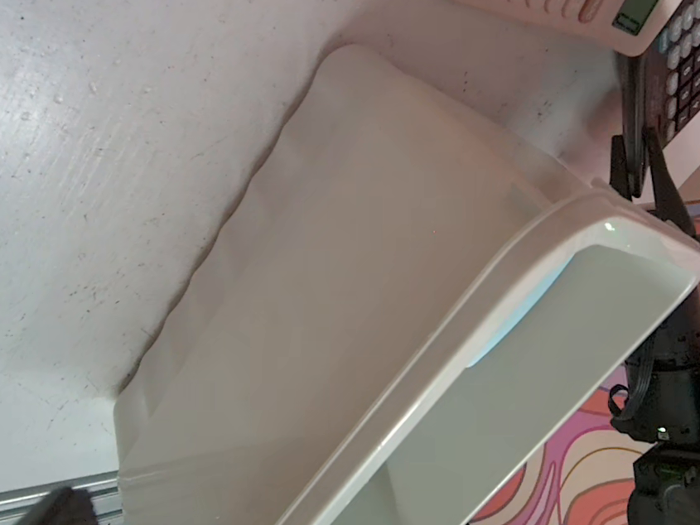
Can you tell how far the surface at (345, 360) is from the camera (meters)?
The surface at (345, 360) sits about 0.194 meters away.

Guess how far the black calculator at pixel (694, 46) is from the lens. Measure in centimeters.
Roughly 37.5 centimeters.

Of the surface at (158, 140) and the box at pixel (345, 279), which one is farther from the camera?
The surface at (158, 140) is the farther one.

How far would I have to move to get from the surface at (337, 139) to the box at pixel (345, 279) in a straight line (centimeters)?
Around 5.5 centimeters.

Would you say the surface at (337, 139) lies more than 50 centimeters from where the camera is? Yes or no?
No

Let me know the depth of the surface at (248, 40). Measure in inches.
The surface at (248, 40) sits about 8.8 inches away.

